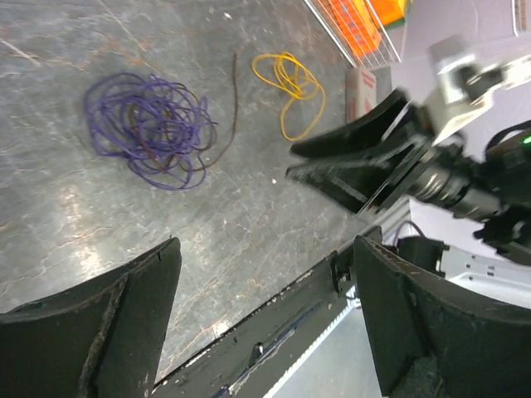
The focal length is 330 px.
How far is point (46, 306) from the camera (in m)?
0.07
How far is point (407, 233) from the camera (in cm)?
84.7
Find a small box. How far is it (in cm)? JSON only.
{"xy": [360, 87], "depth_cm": 56.3}
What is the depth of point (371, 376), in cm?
68.4
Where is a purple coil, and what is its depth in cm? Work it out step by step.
Pixel: (150, 122)
Opposite edges: (85, 113), (210, 146)
Size in the image = √((210 - 85)² + (146 - 113)²) = 129 px
Actual size ≈ 12.4 cm
Distance from the camera = focal length × actual size / size in the image = 330 × 12.4 / 129 = 31.7 cm
